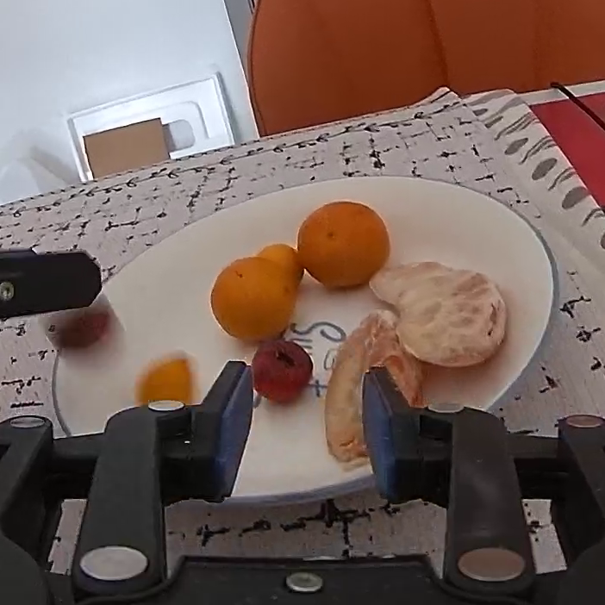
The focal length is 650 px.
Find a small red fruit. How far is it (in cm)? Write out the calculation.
Position in the image: (283, 369)
Edges: (282, 339), (282, 405)
Size in pixels = 405 - 339 = 66 px
True size ≈ 2.6 cm
Distance = focal length · true size / size in pixels = 650 · 2.6 / 66 = 25.6 cm
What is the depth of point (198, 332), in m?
0.303
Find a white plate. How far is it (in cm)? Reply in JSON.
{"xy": [494, 225], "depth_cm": 27.5}
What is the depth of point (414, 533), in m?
0.189
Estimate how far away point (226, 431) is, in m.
0.101
